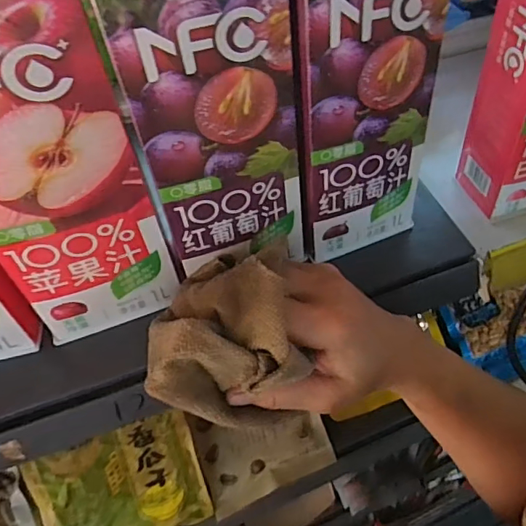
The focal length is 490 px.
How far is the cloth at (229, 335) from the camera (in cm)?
28.7
